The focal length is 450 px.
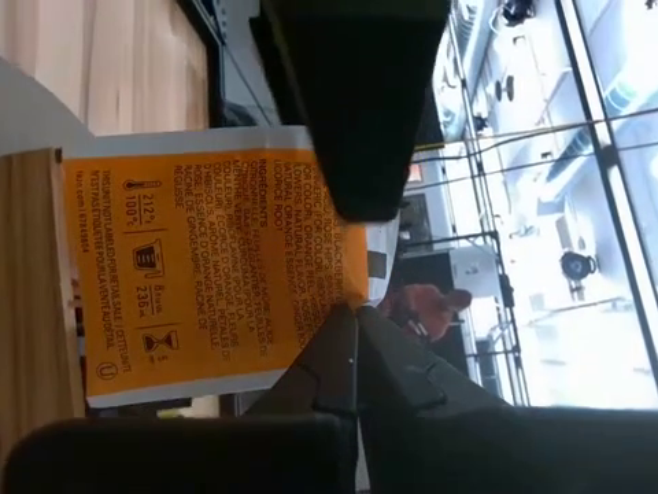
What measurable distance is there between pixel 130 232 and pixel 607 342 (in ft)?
14.547

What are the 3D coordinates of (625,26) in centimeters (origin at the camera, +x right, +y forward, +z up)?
(209.8, 321.0, 155.8)

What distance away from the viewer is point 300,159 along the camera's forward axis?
11.0 cm

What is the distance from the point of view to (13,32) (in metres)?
0.270

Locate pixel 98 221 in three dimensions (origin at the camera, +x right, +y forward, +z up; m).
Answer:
(-0.057, 0.107, 0.006)

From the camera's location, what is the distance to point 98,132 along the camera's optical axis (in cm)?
34.4

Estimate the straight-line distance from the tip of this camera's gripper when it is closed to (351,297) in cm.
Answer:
0.7

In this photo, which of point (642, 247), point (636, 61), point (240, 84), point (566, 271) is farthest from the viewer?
point (566, 271)

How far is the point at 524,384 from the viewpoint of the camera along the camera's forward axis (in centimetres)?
403.7

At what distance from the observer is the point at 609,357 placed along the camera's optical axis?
3.753 meters

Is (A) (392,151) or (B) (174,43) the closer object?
(A) (392,151)

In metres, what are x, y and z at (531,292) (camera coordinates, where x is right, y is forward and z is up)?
(1.803, 4.033, -0.410)

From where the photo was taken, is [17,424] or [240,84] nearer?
[17,424]

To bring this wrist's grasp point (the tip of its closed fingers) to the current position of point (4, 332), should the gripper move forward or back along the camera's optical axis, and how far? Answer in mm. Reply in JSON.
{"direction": "forward", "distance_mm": 111}

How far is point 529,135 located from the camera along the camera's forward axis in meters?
3.992

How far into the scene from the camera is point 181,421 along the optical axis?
3.5 centimetres

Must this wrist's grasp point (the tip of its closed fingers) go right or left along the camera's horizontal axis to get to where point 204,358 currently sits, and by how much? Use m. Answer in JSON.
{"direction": "left", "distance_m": 0.037}

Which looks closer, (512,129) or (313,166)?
(313,166)

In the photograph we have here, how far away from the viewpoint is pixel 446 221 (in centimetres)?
429.6

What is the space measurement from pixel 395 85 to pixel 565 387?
453.9 centimetres

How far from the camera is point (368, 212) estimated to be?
0.311ft

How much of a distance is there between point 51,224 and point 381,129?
203mm

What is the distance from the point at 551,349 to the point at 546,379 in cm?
27.2

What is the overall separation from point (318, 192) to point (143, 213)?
4.4 cm

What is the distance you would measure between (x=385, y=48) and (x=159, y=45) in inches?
18.86

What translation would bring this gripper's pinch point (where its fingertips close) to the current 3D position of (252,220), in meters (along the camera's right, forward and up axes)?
(-0.025, 0.000, 0.026)

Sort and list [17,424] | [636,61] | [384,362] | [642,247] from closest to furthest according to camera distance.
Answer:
[384,362] → [17,424] → [642,247] → [636,61]
